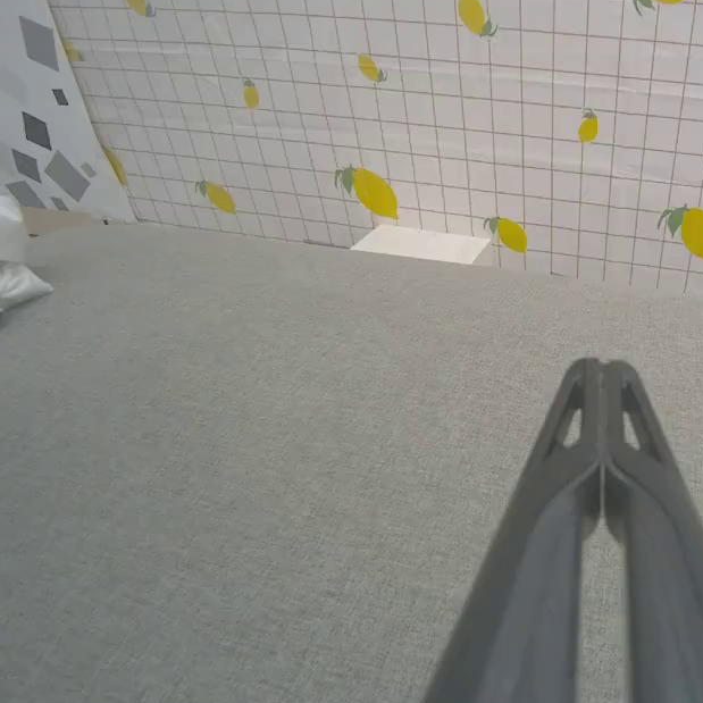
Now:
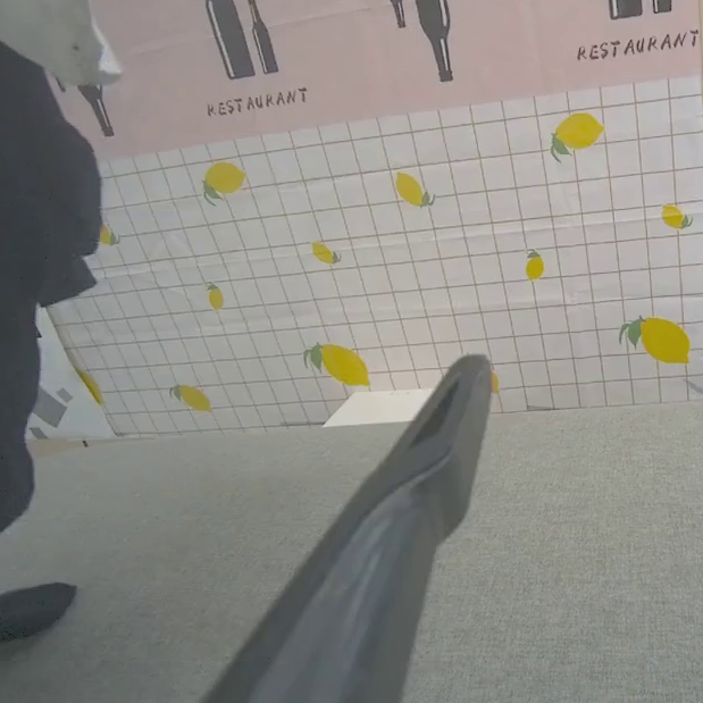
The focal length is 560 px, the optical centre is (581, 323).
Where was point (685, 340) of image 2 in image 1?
out of view
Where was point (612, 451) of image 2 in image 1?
[655, 332]
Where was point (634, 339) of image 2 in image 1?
[673, 227]
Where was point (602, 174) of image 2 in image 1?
[683, 39]
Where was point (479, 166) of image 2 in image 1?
[552, 2]
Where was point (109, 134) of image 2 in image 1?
out of view
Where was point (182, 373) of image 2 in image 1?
[209, 168]
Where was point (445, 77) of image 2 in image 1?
out of view
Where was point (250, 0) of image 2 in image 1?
out of view
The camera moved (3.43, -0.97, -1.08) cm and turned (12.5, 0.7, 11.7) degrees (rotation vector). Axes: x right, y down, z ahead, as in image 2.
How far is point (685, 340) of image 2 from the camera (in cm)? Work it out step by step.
Same point in image 1: out of view, so can't triangulate
Estimated depth ≈ 93.9 cm
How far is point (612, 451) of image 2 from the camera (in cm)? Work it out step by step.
Same point in image 1: (655, 332)
Lens distortion: small
Without the rotation = (655, 332) rotated by (-12.5, -0.7, -11.7) degrees = (663, 441)
Disparity in x = 663 - 612 = 51 px
Pixels from centre = 663 - 581 = 82 px
Depth = (focal length * move right - pixels from centre * move ahead) / disparity = (560 * 3.43 - 82 * (-1.08)) / 51 = (1920.8 - (-88.56)) / 51 = 2009.36 / 51 = 39.4 cm
